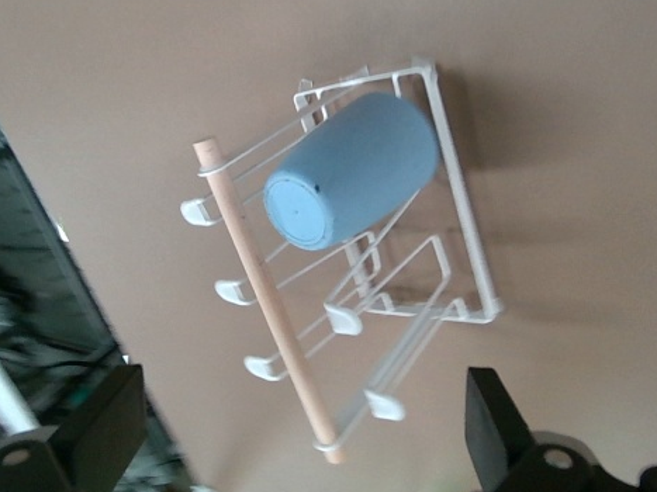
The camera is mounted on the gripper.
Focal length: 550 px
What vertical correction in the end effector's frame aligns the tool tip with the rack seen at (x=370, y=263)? 0.040 m down.
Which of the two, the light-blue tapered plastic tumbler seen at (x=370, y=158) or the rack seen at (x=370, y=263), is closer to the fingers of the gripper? The light-blue tapered plastic tumbler.
